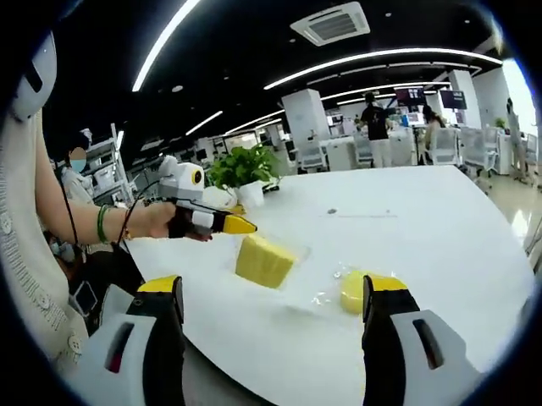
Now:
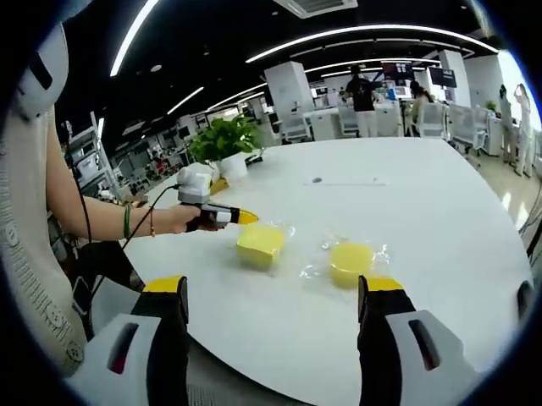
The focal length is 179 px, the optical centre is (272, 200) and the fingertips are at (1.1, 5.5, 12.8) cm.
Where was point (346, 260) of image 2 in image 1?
[357, 287]
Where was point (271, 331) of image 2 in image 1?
[279, 351]
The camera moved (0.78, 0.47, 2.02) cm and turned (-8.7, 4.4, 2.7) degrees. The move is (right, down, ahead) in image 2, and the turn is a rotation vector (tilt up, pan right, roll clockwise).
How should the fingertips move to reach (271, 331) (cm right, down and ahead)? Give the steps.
In image 1: (279, 351)
Lens distortion: too large to triangulate
Depth by eye ≈ 22.9 cm
Right of the camera ≈ -0.1 cm
Down from the camera ≈ 20.9 cm
Offset = (right, down, depth) − fingertips = (-0.1, 20.9, 22.9) − (1.1, 5.5, 12.8) = (-1.2, 15.4, 10.1) cm
Between the fingers? no
